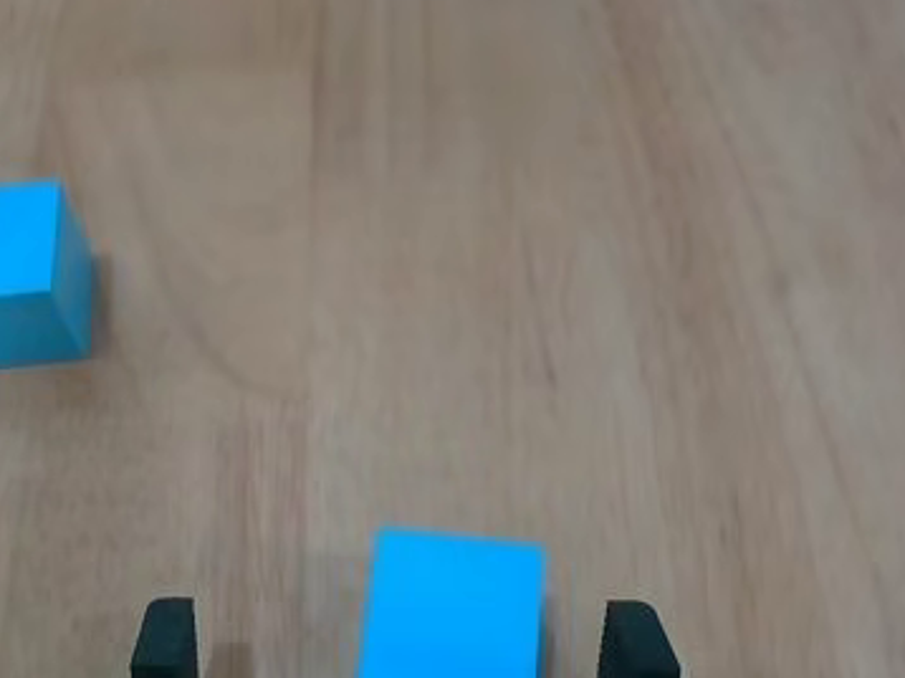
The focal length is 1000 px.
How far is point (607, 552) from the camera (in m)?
0.206
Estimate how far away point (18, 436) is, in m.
0.229
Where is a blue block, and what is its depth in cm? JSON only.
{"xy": [453, 628], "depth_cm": 17.0}
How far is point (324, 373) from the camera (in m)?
0.232
